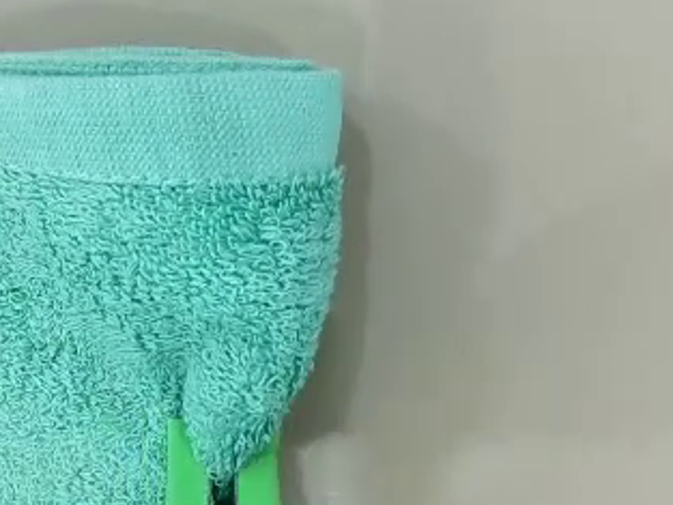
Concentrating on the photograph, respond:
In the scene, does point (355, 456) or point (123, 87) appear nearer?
point (123, 87)

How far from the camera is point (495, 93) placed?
0.487 feet

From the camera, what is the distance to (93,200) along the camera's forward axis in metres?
0.137

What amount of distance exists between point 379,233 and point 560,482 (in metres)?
0.068

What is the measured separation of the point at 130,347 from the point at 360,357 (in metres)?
0.048

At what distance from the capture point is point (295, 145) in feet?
0.429

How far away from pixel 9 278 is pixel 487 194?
96 mm

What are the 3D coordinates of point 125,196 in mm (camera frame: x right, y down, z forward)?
(-38, -10, 135)

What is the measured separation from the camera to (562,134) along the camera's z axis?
0.149m

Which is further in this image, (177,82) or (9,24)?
(9,24)

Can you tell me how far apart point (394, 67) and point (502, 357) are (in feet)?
0.205

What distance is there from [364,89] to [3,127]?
2.77 inches

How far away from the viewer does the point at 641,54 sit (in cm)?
14.4

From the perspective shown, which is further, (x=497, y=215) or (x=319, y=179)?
(x=497, y=215)

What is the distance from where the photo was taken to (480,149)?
0.151 meters

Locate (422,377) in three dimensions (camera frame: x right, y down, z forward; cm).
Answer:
(1.8, 2.6, 16.1)

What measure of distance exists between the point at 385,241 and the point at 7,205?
75mm

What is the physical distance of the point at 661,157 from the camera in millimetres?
147

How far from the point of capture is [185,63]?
0.130m

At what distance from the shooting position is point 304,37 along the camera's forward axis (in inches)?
5.90

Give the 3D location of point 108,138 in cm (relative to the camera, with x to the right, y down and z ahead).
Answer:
(-4.0, -2.0, 13.3)
